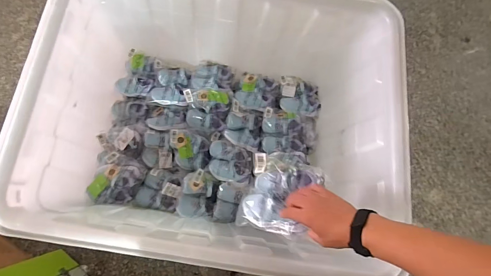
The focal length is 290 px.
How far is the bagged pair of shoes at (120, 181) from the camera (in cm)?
102.7
